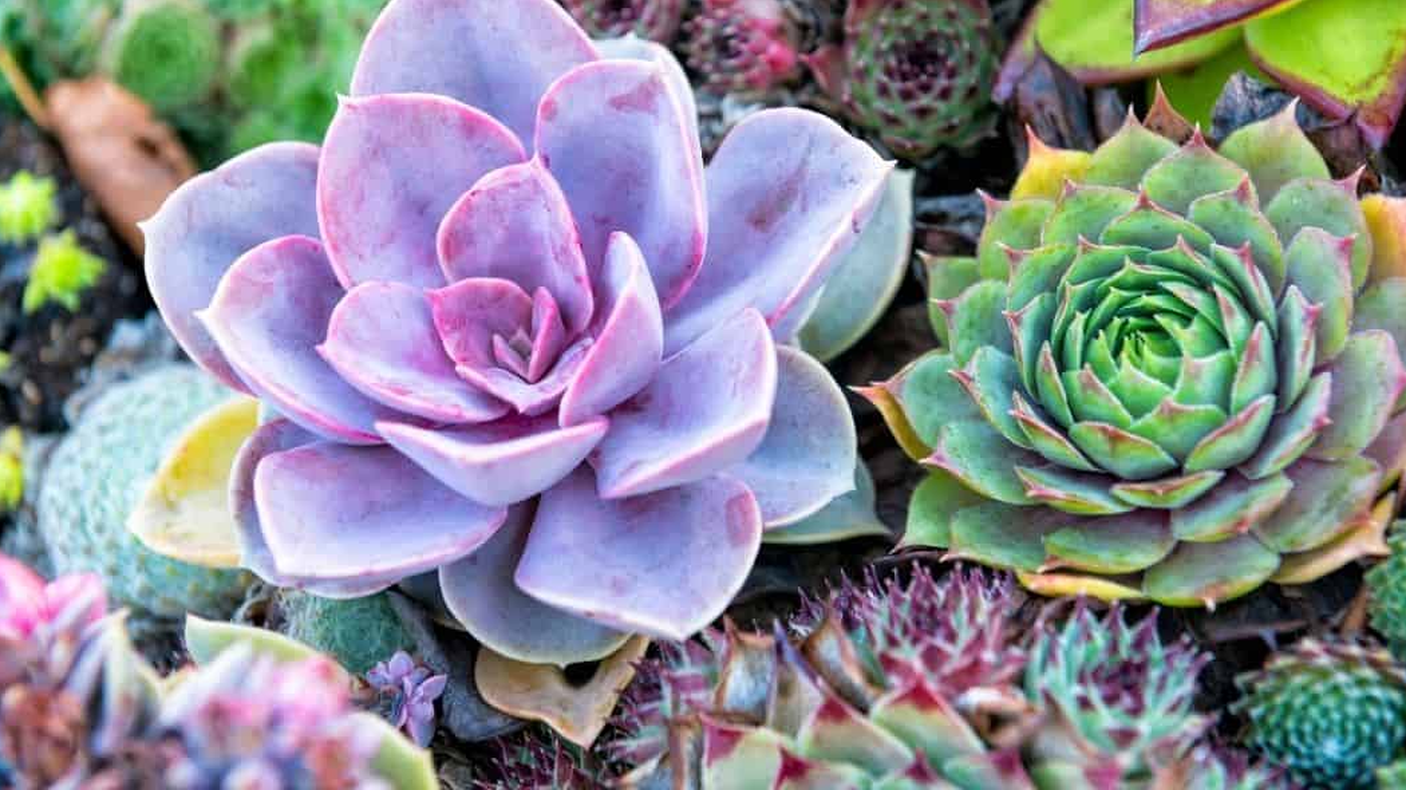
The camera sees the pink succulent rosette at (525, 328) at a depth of 15.5 inches.
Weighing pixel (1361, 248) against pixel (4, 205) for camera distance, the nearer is pixel (1361, 248).
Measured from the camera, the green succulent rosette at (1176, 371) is 14.7 inches away.
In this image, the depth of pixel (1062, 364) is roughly 15.1 inches.
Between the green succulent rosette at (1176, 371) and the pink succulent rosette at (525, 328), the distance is 4.2 inches.
